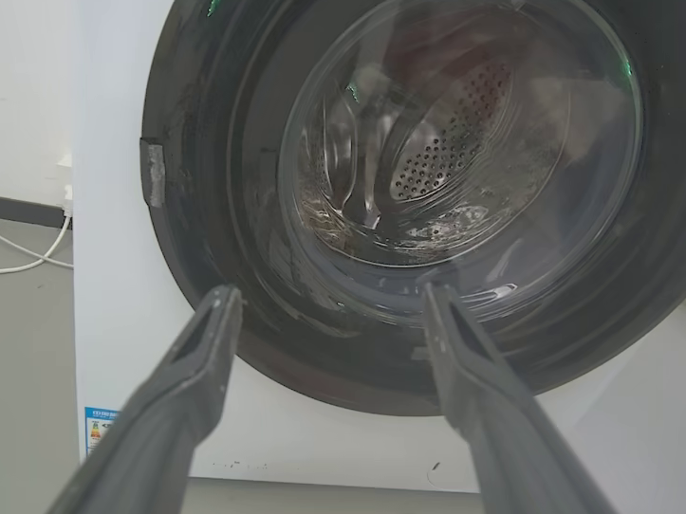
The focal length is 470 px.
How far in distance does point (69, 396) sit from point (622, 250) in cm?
76.7

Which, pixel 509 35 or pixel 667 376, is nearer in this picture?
pixel 509 35

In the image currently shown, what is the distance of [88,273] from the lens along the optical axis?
427 millimetres

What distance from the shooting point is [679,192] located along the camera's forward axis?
407 millimetres

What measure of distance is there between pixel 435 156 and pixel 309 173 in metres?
0.12

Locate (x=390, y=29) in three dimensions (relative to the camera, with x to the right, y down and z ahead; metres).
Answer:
(0.037, -0.175, 0.363)

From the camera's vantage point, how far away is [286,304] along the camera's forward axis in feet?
1.45

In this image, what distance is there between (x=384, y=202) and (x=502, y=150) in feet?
0.40

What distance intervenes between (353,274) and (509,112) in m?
0.21

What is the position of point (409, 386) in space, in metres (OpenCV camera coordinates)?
(0.072, 0.139, 0.497)

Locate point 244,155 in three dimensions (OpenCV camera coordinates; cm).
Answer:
(-7.7, -8.0, 37.0)

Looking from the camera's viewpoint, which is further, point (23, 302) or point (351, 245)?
point (23, 302)

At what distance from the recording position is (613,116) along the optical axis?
1.300ft

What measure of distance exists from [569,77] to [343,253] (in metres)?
0.26

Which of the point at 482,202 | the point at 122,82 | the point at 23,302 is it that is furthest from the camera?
the point at 23,302

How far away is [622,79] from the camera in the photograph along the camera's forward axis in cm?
37.4

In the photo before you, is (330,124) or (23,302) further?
(23,302)

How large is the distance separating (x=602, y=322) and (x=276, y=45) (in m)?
0.41

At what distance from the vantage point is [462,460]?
2.129 ft

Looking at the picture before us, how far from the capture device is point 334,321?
1.527ft

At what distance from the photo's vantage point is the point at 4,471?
0.58m

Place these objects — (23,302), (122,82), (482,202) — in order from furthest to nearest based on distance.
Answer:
1. (23,302)
2. (482,202)
3. (122,82)

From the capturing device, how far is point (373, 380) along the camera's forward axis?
1.604 ft
